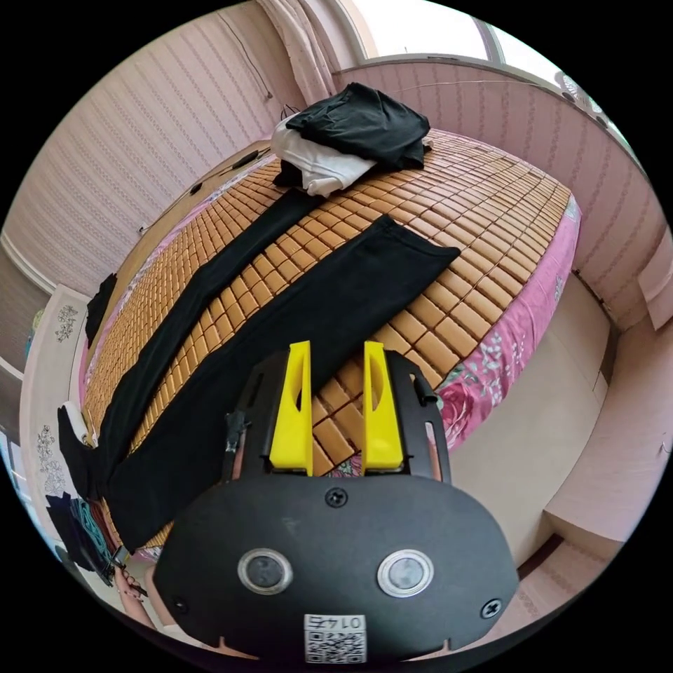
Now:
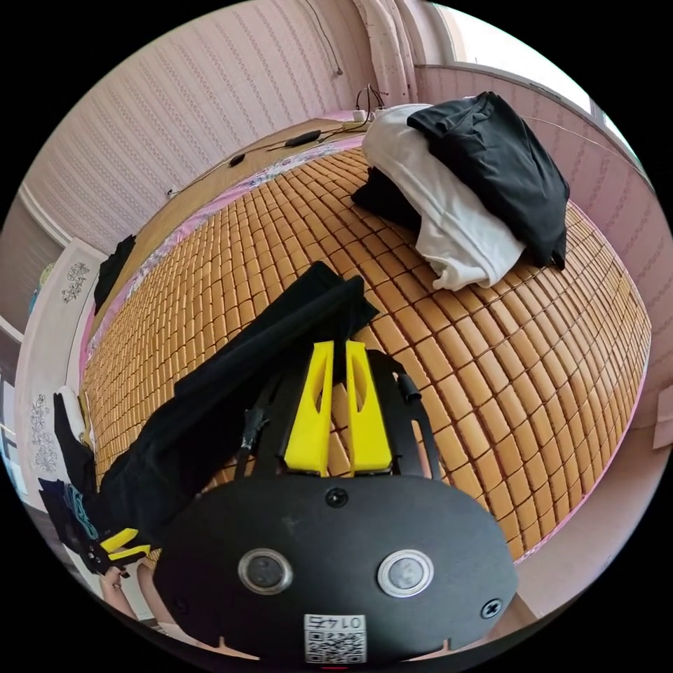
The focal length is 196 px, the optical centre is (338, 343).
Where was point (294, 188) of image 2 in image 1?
[241, 192]
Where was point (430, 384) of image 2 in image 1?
[315, 238]
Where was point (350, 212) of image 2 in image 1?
[277, 192]
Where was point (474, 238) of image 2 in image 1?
[329, 167]
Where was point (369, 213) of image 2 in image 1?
[284, 187]
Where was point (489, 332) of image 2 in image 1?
[352, 207]
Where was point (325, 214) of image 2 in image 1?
[259, 197]
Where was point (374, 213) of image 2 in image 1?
[287, 186]
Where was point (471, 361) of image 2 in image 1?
[341, 221]
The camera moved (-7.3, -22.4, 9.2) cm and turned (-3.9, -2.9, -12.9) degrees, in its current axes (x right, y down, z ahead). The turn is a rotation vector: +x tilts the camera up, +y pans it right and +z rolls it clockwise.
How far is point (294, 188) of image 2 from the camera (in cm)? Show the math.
Match in image 1: (241, 192)
Lens distortion: too large to triangulate
Depth ≈ 38.2 cm
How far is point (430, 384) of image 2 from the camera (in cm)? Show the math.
Match in image 1: (315, 238)
Lens distortion: too large to triangulate
Depth ≈ 17.8 cm
